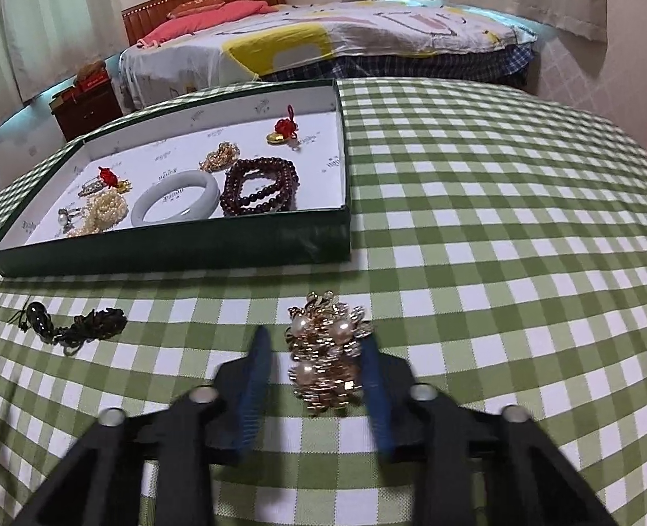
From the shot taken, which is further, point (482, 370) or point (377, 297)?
point (377, 297)

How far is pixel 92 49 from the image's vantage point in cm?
137.8

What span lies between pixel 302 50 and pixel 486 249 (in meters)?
0.544

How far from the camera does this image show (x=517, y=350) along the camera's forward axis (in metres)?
0.116

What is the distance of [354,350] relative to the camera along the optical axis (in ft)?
0.369

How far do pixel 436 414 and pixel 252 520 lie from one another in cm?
7.7

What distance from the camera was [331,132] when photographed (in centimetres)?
25.9

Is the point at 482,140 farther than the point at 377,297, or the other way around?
the point at 482,140

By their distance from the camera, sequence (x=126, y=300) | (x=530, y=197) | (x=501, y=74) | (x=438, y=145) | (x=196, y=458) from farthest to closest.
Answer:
1. (x=501, y=74)
2. (x=438, y=145)
3. (x=530, y=197)
4. (x=126, y=300)
5. (x=196, y=458)

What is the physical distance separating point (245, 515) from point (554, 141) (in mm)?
376

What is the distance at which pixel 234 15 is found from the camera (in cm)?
154.0

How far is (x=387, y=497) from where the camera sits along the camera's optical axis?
0.086m

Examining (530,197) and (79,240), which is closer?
(79,240)

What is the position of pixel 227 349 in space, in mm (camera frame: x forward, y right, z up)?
(132, -42, -38)

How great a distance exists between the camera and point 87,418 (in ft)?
0.351

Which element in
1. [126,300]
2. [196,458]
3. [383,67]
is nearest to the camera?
[196,458]

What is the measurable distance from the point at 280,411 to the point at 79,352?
0.122 m

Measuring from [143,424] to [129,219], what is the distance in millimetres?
192

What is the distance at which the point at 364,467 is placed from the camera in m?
0.094

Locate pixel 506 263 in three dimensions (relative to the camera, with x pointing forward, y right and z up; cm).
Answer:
(14.8, 9.8, -0.1)

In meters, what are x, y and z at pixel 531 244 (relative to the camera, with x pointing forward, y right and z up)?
(0.155, 0.121, 0.010)

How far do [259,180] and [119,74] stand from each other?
2.411 metres

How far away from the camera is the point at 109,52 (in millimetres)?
1475
